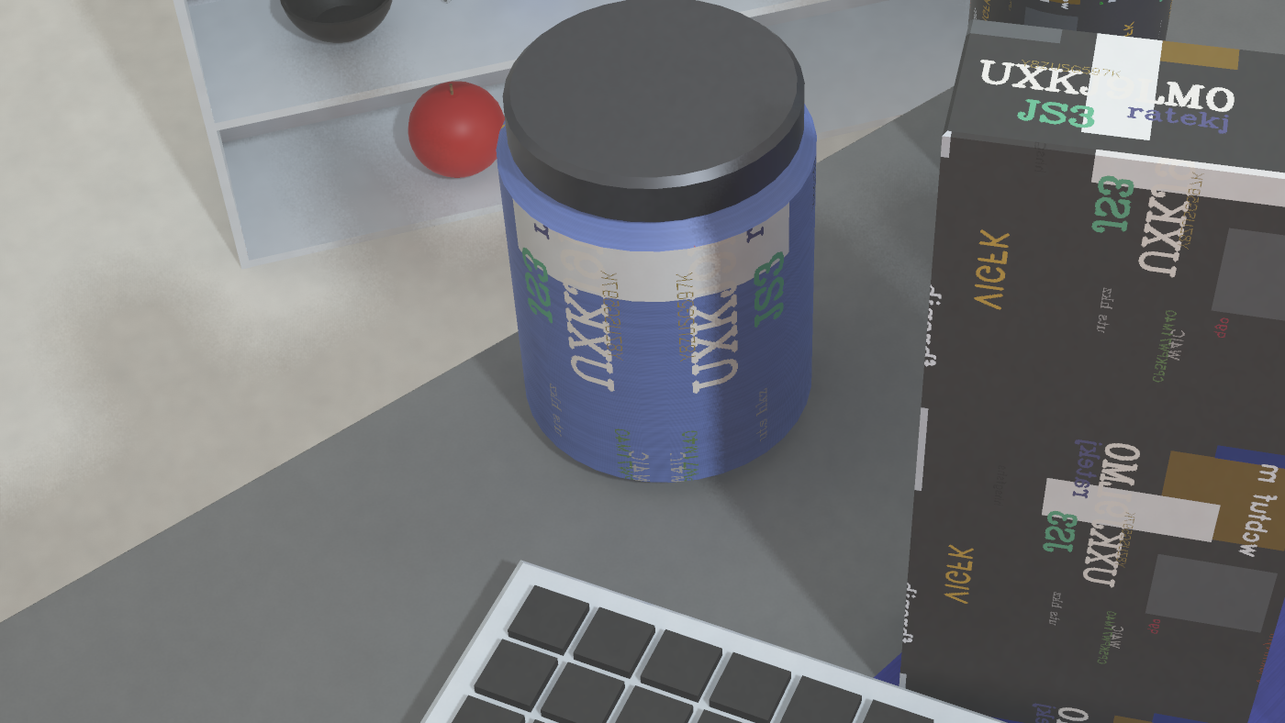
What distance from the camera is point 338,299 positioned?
167.3 cm

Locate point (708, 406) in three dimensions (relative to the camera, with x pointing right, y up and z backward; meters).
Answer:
(0.018, -0.012, -0.560)

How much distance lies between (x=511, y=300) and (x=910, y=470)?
109.4 centimetres

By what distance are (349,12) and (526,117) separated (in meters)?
1.198

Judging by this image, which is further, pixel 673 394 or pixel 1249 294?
pixel 673 394

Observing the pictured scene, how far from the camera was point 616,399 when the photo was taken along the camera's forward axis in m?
0.558

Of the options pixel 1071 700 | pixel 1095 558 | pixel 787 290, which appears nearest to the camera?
pixel 1095 558

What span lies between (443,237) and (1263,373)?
133.9cm

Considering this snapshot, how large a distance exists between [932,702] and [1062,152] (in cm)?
17.7

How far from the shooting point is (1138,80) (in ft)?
1.322

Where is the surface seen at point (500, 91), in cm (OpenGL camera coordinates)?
(-12.8, 24.4, -184.1)

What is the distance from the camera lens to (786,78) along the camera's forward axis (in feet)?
1.739

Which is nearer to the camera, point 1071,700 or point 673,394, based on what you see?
point 1071,700

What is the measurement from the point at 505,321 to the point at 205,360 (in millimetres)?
241

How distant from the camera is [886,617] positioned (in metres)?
0.551

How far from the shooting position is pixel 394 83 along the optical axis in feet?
5.310

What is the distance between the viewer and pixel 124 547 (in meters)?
1.500

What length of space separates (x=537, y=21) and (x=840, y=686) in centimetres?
121.1

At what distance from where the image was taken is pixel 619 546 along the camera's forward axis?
57.2 cm

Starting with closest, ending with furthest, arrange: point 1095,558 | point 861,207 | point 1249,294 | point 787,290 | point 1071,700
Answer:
point 1249,294
point 1095,558
point 1071,700
point 787,290
point 861,207

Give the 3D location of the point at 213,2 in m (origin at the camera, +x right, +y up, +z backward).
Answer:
(-0.358, 0.300, -1.706)

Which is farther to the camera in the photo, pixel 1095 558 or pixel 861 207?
pixel 861 207

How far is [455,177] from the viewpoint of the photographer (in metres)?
1.745
